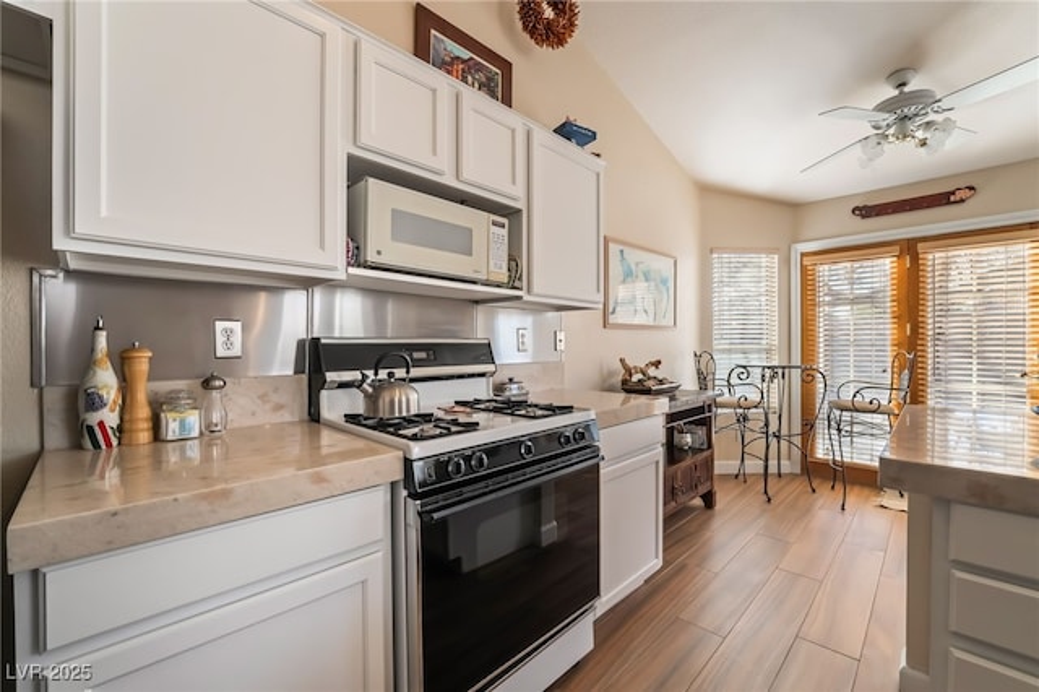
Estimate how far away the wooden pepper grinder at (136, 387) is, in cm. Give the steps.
Opposite edges: (136, 342), (137, 445)
Actual size ≈ 28.0 cm
Size in the image = √((137 - 136)² + (445 - 342)²) = 103 px
Focal length ≈ 440 px
Depth = focal length · actual size / size in the image = 440 · 28.0 / 103 = 119.6 cm
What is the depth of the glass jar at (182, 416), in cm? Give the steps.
Opposite edges: (179, 390), (179, 440)
Actual size ≈ 14.3 cm
Size in the image = 440 - 390 = 50 px
Depth = focal length · actual size / size in the image = 440 · 14.3 / 50 = 125.8 cm
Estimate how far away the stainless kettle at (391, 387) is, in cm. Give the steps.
Opposite edges: (389, 352), (389, 418)
Actual size ≈ 21.5 cm
Size in the image = 418 - 352 = 66 px
Depth = focal length · actual size / size in the image = 440 · 21.5 / 66 = 143.3 cm
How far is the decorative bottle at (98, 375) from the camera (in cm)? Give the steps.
Opposite edges: (99, 316), (99, 450)
Actual size ≈ 34.4 cm
Size in the image = 450 - 316 = 134 px
Depth = focal length · actual size / size in the image = 440 · 34.4 / 134 = 113.0 cm
